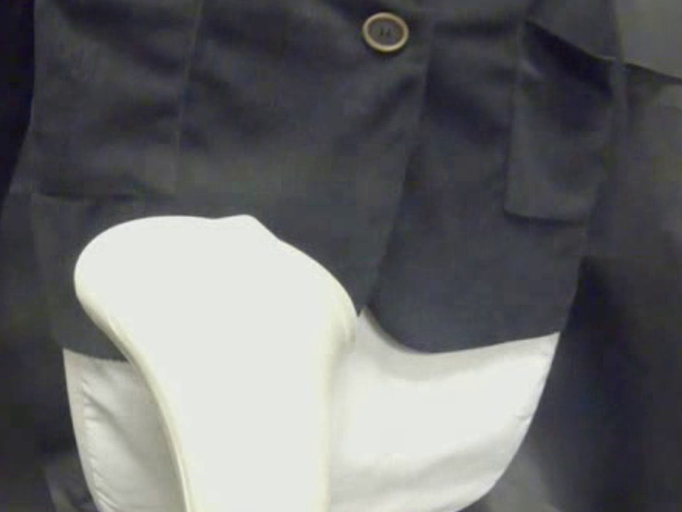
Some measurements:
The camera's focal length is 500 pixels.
the jacket seen at (288, 48) z distance from camera (m): 0.208
the white garment seen at (458, 419) camera range (m): 0.300
the point at (180, 79) depth value (m): 0.200
